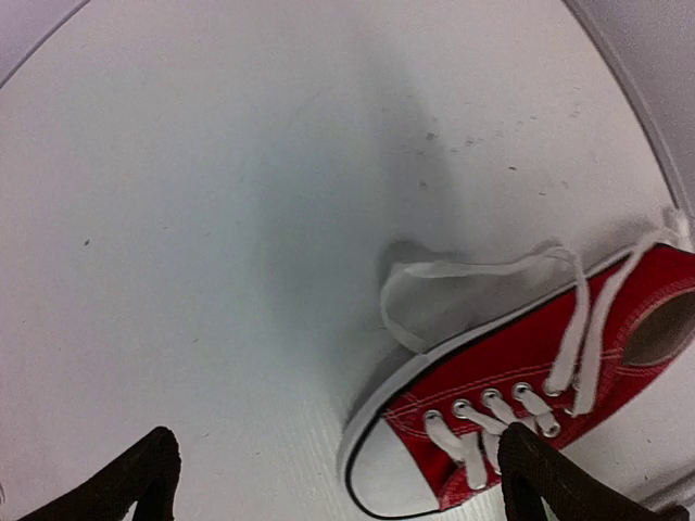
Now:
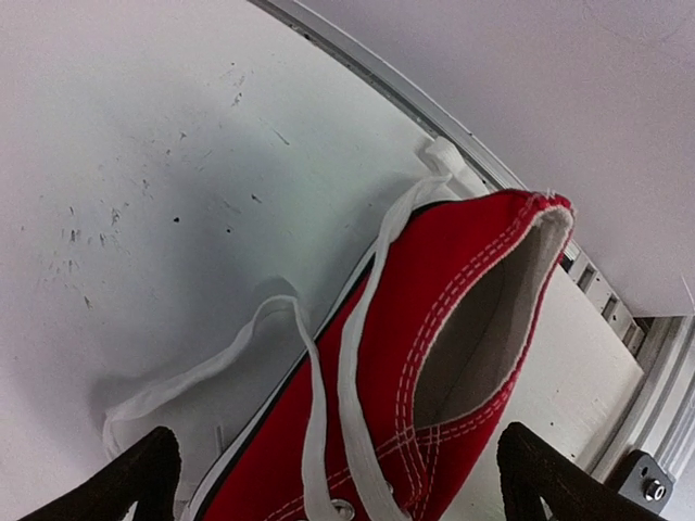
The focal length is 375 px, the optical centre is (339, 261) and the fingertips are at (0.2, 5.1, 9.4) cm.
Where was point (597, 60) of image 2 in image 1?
out of view
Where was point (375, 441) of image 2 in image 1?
[603, 347]
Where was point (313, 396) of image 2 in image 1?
[578, 306]
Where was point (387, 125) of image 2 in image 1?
[654, 184]
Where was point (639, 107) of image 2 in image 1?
out of view
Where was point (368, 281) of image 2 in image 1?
[626, 263]
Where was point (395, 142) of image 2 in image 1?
[655, 198]
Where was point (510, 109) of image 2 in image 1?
out of view
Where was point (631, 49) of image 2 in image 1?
out of view
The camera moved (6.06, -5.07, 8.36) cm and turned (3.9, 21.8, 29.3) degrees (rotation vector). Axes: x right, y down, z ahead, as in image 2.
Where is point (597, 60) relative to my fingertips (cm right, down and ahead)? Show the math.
In image 1: out of view, so can't triangulate
Depth ≈ 10.5 cm
Right of the camera ≈ 9.8 cm
Down from the camera ≈ -7.7 cm
Offset = (right, down, depth) - fingertips = (9.8, -7.7, 10.5) - (0.2, 5.1, 9.4) = (9.6, -12.8, 1.1) cm
Between the fingers? no
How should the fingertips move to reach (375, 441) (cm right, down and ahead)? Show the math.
In image 1: (603, 347)
Lens distortion: too large to triangulate
Depth ≈ 9.9 cm
Right of the camera ≈ 1.0 cm
Down from the camera ≈ 5.2 cm
Offset = (right, down, depth) - fingertips = (1.0, 5.2, 9.9) - (0.2, 5.1, 9.4) = (0.8, 0.1, 0.5) cm
Between the fingers? yes
